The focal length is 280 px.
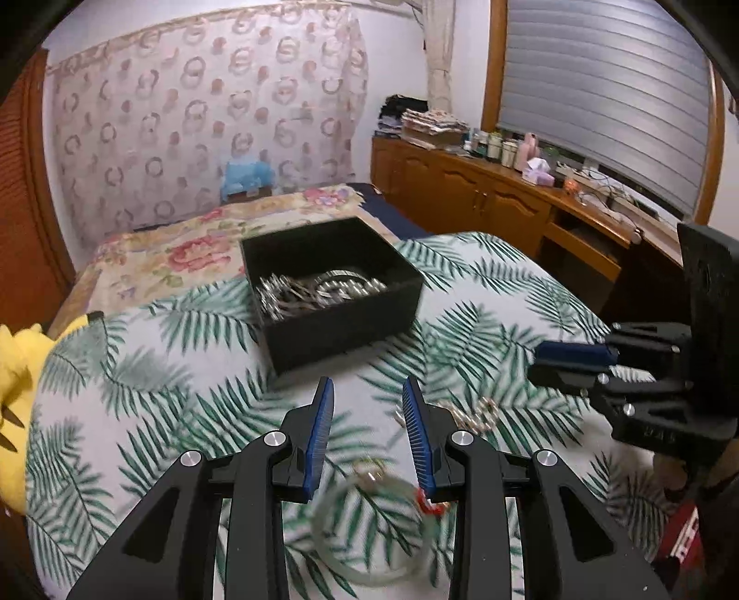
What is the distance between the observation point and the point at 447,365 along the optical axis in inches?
8.99

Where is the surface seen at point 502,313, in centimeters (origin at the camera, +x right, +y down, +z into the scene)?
(14.3, -0.1, 28.2)

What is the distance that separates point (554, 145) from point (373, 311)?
5.758 feet

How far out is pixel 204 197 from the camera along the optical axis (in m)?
1.62

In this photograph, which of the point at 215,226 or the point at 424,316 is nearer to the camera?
the point at 424,316

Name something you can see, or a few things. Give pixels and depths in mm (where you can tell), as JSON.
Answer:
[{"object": "black open box", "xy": [341, 317], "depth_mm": 200}, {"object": "beaded bracelet", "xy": [318, 293]}, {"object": "yellow plush toy", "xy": [15, 370]}, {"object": "pale green bangle", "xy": [369, 531]}]

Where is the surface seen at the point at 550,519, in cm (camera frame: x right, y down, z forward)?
(4.2, 4.7, 4.2)

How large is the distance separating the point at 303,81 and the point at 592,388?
7.094 feet

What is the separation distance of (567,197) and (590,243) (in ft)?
1.00

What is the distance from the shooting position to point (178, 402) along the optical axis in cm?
17.7

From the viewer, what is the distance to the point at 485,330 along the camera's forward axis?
0.857ft

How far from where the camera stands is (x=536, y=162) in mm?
1058

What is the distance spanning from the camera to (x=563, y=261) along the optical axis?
1289mm

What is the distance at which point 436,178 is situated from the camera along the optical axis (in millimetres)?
1543

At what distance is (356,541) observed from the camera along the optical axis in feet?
0.41

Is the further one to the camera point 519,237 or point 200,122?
point 200,122

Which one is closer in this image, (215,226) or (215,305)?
(215,305)

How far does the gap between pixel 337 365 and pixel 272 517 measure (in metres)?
0.17
